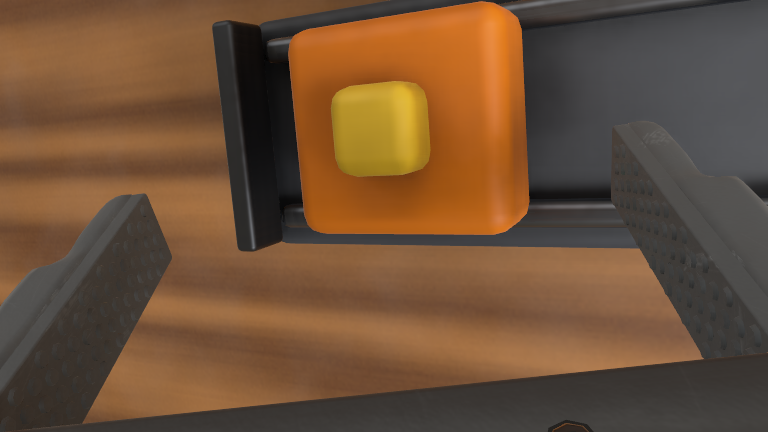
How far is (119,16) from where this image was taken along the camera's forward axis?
11.89 inches

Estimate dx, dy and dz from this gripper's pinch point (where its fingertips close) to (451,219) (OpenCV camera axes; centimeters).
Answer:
(1.8, 0.6, 0.1)

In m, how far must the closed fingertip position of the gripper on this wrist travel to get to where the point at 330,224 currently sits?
0.022

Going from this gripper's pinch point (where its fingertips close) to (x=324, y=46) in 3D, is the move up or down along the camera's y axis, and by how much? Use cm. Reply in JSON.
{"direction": "up", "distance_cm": 3.8}

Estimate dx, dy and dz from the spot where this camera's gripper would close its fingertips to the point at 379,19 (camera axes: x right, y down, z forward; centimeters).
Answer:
(0.1, -4.4, 0.3)

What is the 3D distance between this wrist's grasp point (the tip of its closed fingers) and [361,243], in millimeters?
66

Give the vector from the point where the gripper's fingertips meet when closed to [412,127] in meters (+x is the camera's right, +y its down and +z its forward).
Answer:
(0.008, -0.015, -0.009)

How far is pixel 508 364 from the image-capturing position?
0.809 feet

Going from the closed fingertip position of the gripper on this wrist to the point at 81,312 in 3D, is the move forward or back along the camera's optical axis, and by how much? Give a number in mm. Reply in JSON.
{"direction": "back", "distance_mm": 32}

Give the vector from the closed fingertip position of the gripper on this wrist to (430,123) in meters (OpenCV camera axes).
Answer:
(0.013, -0.017, -0.001)

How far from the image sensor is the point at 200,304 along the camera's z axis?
12.24 inches

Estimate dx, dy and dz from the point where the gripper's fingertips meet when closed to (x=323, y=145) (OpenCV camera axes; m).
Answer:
(-0.014, -0.014, 0.013)

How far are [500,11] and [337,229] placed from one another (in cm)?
6.9

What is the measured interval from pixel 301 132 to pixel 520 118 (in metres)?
0.058

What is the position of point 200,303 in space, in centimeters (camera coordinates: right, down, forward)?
(-9.1, 4.3, 31.1)

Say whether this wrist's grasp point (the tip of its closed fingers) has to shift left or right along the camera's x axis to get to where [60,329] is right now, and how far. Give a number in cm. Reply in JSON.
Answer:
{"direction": "left", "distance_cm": 5.7}

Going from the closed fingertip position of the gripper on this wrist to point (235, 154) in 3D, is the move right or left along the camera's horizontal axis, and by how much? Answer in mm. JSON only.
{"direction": "left", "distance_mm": 46}

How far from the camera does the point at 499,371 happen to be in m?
0.249

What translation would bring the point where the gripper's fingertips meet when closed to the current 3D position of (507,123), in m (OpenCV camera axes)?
(0.031, -0.017, -0.005)

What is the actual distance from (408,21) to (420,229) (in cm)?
5.1
